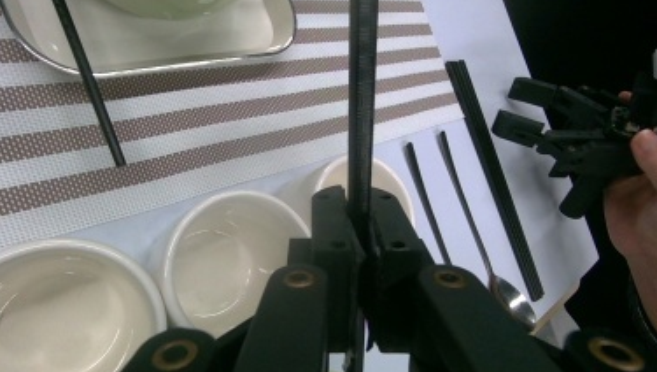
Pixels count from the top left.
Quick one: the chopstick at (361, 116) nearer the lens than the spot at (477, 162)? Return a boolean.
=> true
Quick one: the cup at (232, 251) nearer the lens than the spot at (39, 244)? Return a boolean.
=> false
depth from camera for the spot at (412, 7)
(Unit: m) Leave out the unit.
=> 0.353
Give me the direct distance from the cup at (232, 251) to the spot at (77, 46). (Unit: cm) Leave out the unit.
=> 12.0
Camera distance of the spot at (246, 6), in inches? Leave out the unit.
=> 9.7
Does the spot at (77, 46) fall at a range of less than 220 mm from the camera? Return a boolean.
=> true
